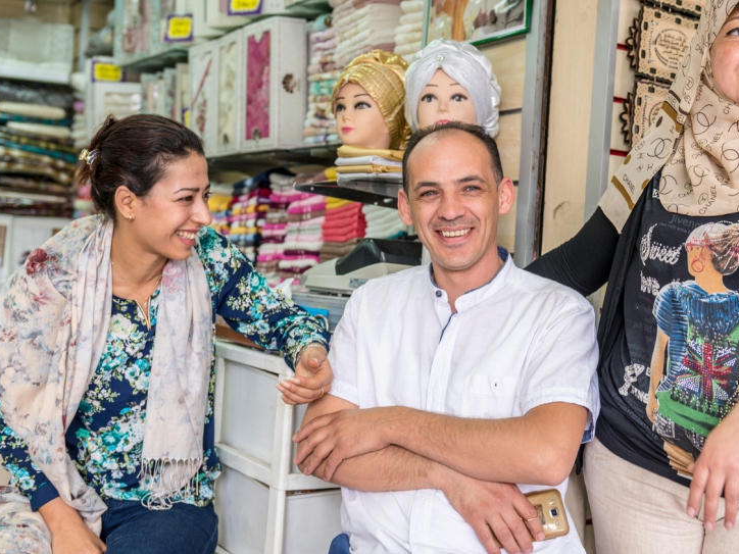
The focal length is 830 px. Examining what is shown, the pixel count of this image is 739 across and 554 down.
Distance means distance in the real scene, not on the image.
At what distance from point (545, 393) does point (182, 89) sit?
3836 millimetres

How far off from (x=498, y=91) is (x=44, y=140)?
354cm

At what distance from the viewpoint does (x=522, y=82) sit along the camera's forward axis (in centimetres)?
232

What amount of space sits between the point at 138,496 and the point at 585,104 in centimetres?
151

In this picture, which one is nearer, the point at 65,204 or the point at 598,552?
the point at 598,552

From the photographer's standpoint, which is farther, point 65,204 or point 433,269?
point 65,204

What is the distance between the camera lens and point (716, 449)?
124 centimetres

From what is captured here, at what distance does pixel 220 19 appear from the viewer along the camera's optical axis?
4.17 metres

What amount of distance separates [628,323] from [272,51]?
2.63 m

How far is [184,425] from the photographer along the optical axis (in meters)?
2.04

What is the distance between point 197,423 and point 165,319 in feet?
0.91

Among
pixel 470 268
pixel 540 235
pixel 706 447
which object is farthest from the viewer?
pixel 540 235

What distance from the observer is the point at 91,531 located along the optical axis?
6.37 feet

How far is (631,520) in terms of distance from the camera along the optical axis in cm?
156

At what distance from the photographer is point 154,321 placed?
81.8 inches

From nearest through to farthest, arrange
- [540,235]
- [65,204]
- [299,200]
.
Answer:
[540,235] → [299,200] → [65,204]

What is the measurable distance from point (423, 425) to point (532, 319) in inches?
12.5

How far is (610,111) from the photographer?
2.09m

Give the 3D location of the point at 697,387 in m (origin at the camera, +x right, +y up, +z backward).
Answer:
(0.59, -0.20, -1.46)

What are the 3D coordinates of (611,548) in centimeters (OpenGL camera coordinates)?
(48, -53, -160)

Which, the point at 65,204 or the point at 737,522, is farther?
the point at 65,204

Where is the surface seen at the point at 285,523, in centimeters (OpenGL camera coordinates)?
(-21, -61, -206)

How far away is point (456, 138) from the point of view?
1777 mm
